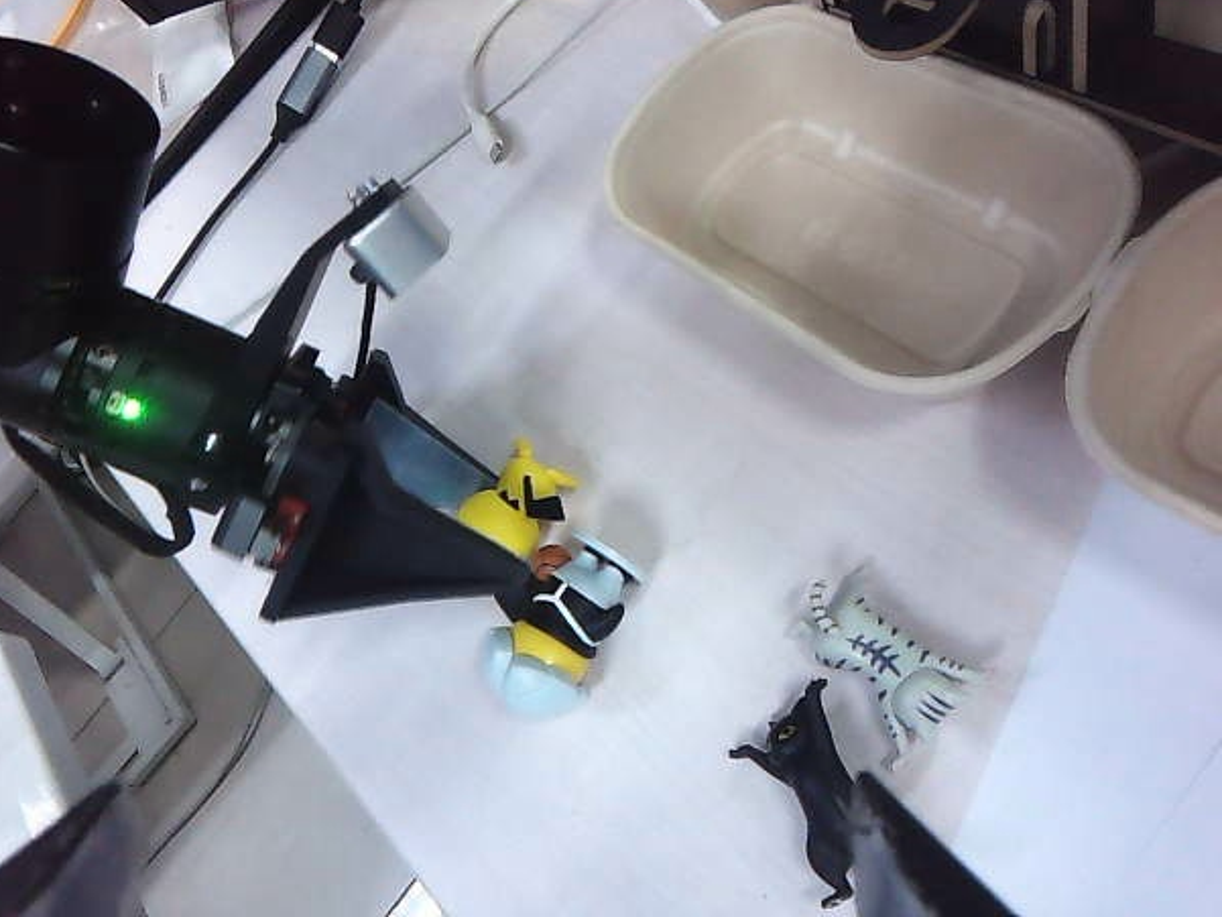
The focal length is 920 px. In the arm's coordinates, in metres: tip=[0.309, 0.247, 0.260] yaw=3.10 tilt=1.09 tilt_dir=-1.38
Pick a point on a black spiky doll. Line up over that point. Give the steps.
Black spiky doll: at (816, 775)
Spot straight below the gripper: (859, 881)
Offset right in the image ≈ -0.007 m
Offset up in the image ≈ 0.029 m
Image right, in the arm's axes = (cos(yaw), sin(yaw)) = (cos(3.10), sin(3.10)) = (-0.999, 0.042)
Image up, in the arm's axes = (-sin(yaw), cos(yaw)) = (-0.042, -0.999)
Move = offset right × image right + offset up × image up = -0.007 × (-0.999, 0.042) + 0.029 × (-0.042, -0.999) = (0.006, -0.029) m
Goal = tip + move = (0.309, 0.247) + (0.006, -0.029) = (0.315, 0.218) m
Length of the move = √(0.006² + (-0.029)²) = 0.030 m
Lined up to begin with (within 0.02 m)? 0.030 ≥ 0.02, so no
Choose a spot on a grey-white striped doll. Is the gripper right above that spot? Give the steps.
Grey-white striped doll: at (881, 663)
Spot straight below the gripper: (859, 881)
Offset right in the image ≈ 0.016 m
Offset up in the image ≈ 0.061 m
Image right, in the arm's axes = (cos(yaw), sin(yaw)) = (cos(3.10), sin(3.10)) = (-0.999, 0.042)
Image up, in the arm's axes = (-sin(yaw), cos(yaw)) = (-0.042, -0.999)
Move = offset right × image right + offset up × image up = 0.016 × (-0.999, 0.042) + 0.061 × (-0.042, -0.999) = (-0.019, -0.060) m
Goal = tip + move = (0.309, 0.247) + (-0.019, -0.060) = (0.290, 0.187) m
Length of the move = √((-0.019)² + (-0.060)²) = 0.063 m
Lined up (within 0.02 m)? 0.063 ≥ 0.02, so no
